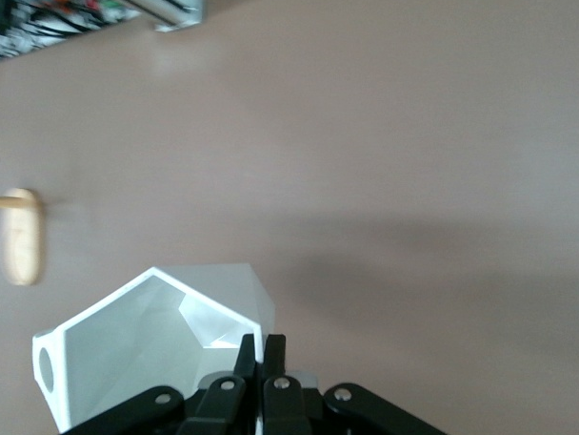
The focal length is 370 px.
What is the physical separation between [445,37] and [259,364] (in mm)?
365

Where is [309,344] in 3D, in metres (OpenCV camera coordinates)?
(0.024, 0.158, 0.456)

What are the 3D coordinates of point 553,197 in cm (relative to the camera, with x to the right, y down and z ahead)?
(23.2, -1.7, 32.2)

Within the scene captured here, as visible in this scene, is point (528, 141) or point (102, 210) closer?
point (528, 141)

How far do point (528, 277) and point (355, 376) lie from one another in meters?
0.211

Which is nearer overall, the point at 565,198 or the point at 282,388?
the point at 282,388

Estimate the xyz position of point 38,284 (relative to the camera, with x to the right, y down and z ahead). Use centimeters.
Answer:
(-57.0, 15.2, 82.5)

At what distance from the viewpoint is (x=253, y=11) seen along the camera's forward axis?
0.487 m

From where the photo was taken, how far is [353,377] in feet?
1.394

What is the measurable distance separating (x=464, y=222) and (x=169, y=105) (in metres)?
0.460

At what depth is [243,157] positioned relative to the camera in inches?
19.78

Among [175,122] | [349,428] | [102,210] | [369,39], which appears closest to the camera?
[349,428]

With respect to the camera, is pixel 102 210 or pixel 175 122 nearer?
pixel 175 122

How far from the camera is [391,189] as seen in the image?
39.7cm

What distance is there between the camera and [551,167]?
0.322 metres

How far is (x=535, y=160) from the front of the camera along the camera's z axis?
1.076ft

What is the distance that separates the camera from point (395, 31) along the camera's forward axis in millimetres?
390

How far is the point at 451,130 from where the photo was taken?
0.364 meters

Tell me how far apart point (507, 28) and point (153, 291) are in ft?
1.225

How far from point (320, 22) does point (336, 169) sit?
17.6cm

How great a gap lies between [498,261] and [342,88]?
0.246 m

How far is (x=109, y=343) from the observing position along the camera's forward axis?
15.7cm

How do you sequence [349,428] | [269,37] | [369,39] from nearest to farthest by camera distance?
1. [349,428]
2. [369,39]
3. [269,37]
